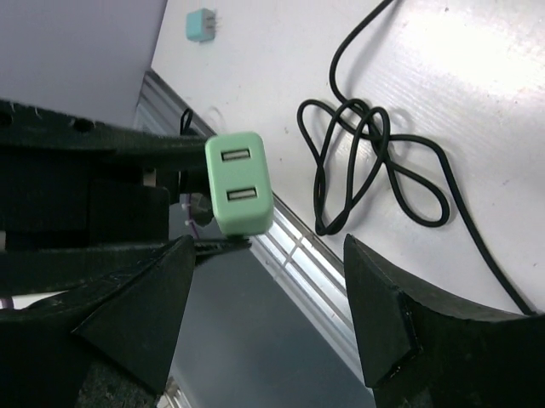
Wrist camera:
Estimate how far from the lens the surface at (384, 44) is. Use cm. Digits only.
35.6
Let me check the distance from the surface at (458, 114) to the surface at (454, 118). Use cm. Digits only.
0.5
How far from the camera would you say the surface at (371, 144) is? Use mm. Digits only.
363
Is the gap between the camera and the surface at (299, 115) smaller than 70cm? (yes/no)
Yes
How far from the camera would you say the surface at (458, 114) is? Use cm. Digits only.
31.3
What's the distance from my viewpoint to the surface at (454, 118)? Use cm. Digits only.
31.7
